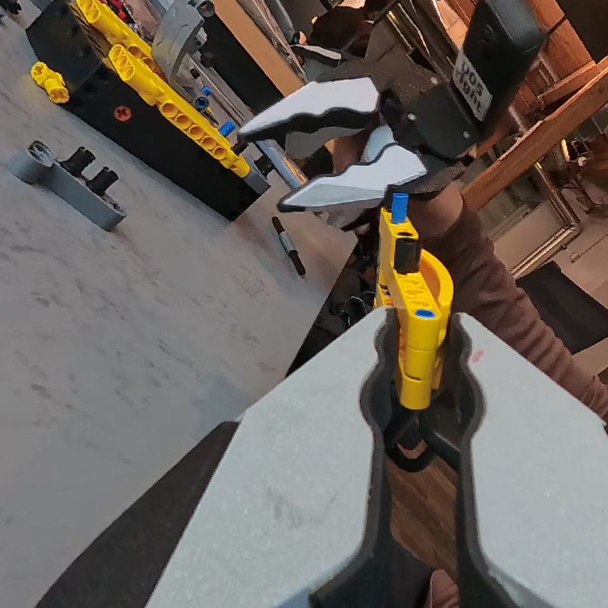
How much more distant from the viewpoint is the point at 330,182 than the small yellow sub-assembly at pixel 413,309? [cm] 20.9
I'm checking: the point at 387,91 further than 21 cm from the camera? yes
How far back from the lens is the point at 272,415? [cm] 9.8
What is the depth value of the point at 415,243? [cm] 14.7
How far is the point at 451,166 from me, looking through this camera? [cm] 37.3
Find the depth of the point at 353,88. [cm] 37.2
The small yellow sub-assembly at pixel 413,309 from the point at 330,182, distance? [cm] 22.0
